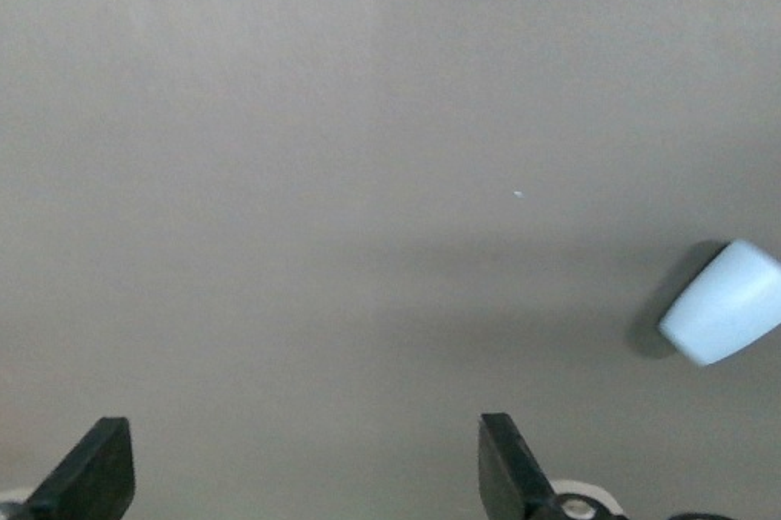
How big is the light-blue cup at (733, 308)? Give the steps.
Physical size ≈ 10.8 cm
Opposite edges: (687, 355), (778, 264)
Size in the image = √((778 - 687)² + (355 - 264)²) = 129 px
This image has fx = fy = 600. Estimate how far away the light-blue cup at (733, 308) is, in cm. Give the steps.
Distance = focal length × physical size / size in the image = 600 × 10.8 / 129 = 50.2 cm
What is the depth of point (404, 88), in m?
0.540
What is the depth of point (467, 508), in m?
0.638
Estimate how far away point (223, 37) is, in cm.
53.2
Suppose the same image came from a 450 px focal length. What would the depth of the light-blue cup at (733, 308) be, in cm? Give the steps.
Distance = focal length × physical size / size in the image = 450 × 10.8 / 129 = 37.7 cm
